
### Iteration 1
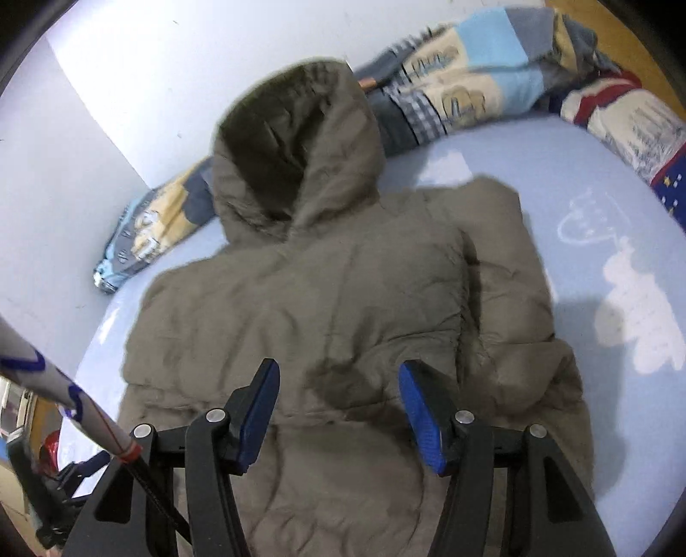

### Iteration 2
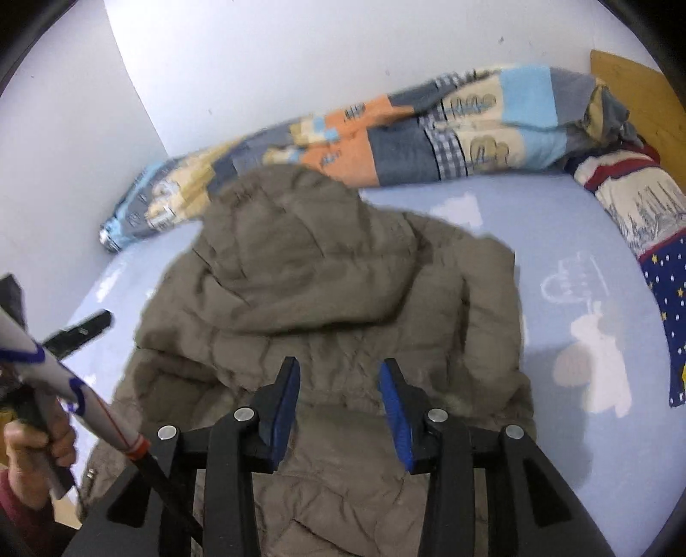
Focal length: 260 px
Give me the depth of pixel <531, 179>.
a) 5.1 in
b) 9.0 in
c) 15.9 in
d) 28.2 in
c
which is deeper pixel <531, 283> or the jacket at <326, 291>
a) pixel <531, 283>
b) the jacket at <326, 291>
a
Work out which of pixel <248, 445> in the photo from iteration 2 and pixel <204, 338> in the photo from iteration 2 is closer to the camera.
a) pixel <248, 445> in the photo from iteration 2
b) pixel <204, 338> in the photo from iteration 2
a
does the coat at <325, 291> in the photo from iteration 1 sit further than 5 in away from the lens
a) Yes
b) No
a
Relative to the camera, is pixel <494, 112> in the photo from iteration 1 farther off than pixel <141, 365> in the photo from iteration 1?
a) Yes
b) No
a
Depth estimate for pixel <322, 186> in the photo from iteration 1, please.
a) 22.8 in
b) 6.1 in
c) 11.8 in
c
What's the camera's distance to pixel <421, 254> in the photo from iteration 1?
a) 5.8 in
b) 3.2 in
a
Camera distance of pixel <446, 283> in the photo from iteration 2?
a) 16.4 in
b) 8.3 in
b
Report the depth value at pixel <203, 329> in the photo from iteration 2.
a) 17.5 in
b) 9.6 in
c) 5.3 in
b
